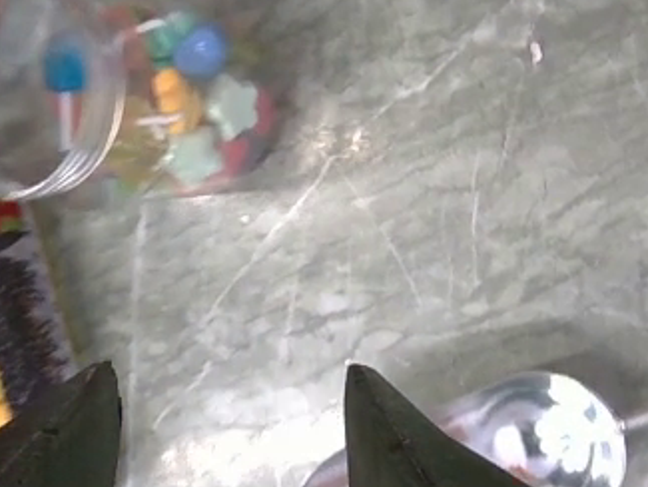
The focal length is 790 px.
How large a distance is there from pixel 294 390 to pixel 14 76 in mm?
177

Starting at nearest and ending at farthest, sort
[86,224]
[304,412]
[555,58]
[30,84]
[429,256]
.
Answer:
1. [30,84]
2. [555,58]
3. [429,256]
4. [304,412]
5. [86,224]

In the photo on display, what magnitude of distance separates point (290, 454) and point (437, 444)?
244 millimetres

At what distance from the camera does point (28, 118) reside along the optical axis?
8.61 inches

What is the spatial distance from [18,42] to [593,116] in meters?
0.19

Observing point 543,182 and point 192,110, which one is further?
point 543,182

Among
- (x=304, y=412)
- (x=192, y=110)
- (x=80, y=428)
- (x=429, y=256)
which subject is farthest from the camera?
(x=304, y=412)

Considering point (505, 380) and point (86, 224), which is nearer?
point (505, 380)

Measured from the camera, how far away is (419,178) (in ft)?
1.01

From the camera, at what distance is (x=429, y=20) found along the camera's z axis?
0.30 m

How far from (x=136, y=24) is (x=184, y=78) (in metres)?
0.03

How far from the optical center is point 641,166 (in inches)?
11.25

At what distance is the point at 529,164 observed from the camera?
0.30 metres

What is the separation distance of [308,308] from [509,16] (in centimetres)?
13.5

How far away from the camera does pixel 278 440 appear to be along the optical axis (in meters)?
0.34

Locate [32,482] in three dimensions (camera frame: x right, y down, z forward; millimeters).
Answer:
(-35, 29, 90)

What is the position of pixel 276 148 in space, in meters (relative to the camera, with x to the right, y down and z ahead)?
(-0.020, -0.038, 0.324)

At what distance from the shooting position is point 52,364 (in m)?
0.35

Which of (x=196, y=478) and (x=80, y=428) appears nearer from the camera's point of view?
(x=80, y=428)

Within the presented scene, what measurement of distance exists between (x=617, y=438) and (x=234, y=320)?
158 mm

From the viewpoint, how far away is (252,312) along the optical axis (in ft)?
1.10

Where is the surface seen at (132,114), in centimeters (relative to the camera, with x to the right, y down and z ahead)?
(-5.8, -3.9, 23.6)

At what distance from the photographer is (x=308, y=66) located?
317 millimetres
